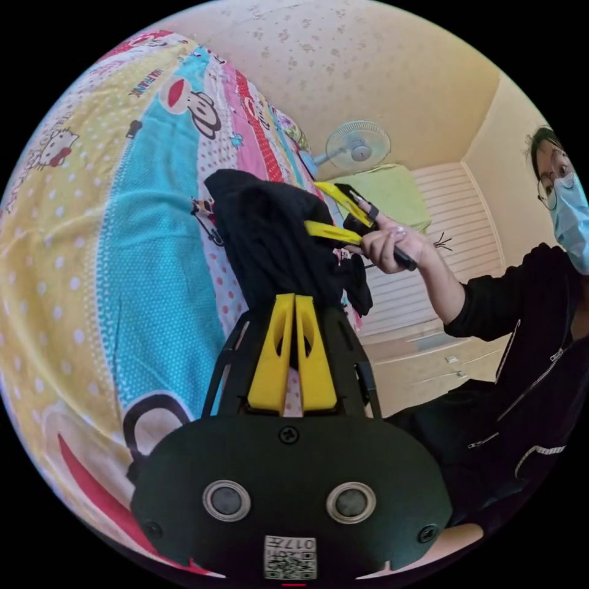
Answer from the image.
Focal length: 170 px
From where this photo was taken, how far away is the surface at x=343, y=152 in cm?
=> 97.1 centimetres
I want to know how far the surface at x=392, y=361 is from the camera. Answer in cm.
=> 168.7 centimetres
Based on this photo, what's the distance between the surface at x=167, y=407 and the surface at x=343, y=152 in cm?
=> 153.1 centimetres
the surface at x=418, y=338 or the surface at x=167, y=407 nearer to camera
=> The surface at x=167, y=407
